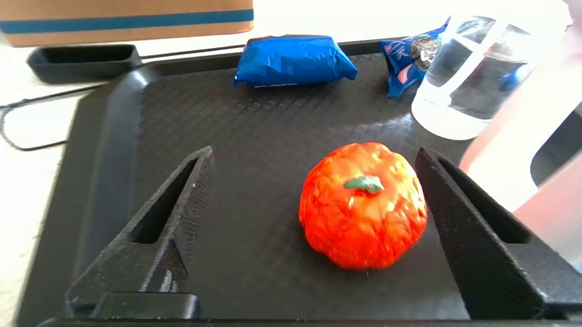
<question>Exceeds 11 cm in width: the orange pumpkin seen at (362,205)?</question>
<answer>No.</answer>
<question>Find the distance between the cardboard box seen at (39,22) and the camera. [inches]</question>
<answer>Roughly 11.8 in.</answer>
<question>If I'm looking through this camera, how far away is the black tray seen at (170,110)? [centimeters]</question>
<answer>Roughly 26.9 cm.</answer>
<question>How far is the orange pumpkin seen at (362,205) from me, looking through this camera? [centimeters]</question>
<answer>Roughly 15.8 cm.</answer>
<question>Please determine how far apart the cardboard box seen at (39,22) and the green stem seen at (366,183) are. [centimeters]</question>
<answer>Roughly 36.8 cm.</answer>
